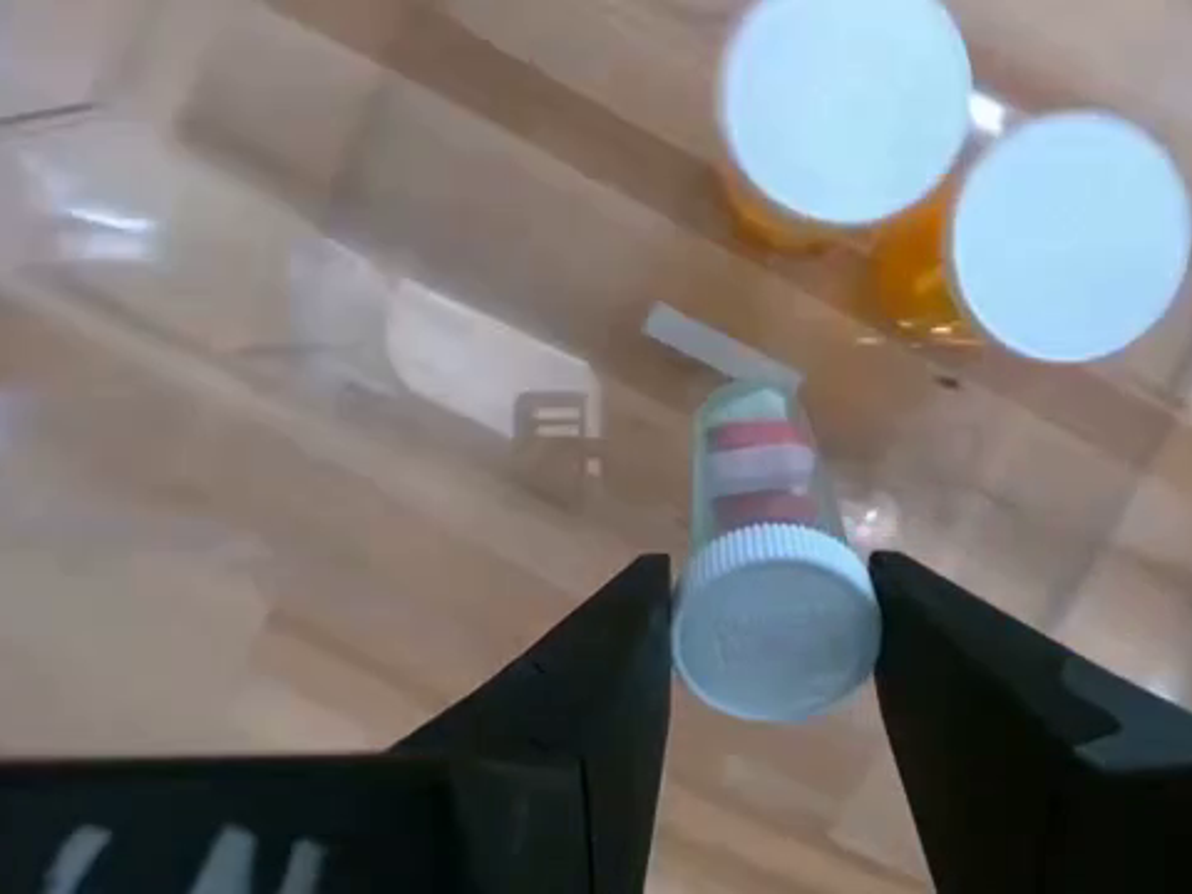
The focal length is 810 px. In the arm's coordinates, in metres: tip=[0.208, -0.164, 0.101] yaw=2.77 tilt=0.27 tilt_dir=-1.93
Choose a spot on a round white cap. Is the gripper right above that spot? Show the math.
Round white cap: at (778, 617)
Where the gripper would land: (779, 581)
Gap right in the image ≈ -0.001 m
Gap up in the image ≈ -0.001 m
Image right, in the arm's axes = (cos(yaw), sin(yaw)) = (cos(2.77), sin(2.77)) = (-0.932, 0.363)
Image up, in the arm's axes = (-sin(yaw), cos(yaw)) = (-0.363, -0.932)
Move = gap right × image right + gap up × image up = -0.001 × (-0.932, 0.363) + (-0.001) × (-0.363, -0.932) = (0.001, 0.001) m
Goal = tip + move = (0.208, -0.164) + (0.001, 0.001) = (0.209, -0.163) m
Length of the move = √(0.001² + 0.001²) = 0.001 m
Lined up (within 0.02 m)? 0.001 < 0.02, so yes
